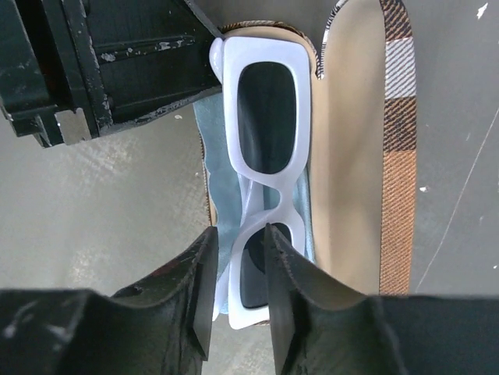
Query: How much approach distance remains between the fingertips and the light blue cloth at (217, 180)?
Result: Approx. 20 millimetres.
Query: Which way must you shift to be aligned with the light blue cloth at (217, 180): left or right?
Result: My answer: left.
